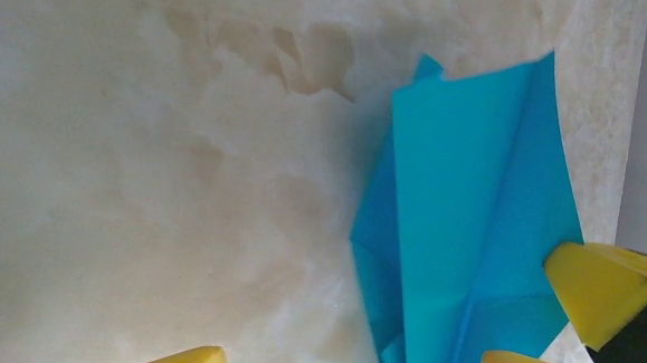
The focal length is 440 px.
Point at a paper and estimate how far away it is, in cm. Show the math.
Location: (467, 207)
Edges: (359, 276), (555, 246)
Apparent span = √((555 − 359)² + (276 − 246)²) = 198 px
True span ≈ 8.3 cm
Depth = focal length × true span ÷ apparent span = 440 × 8.3 ÷ 198 = 18.4 cm
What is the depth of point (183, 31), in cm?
12.1
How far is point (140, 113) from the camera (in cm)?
11.6
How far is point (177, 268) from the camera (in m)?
0.129
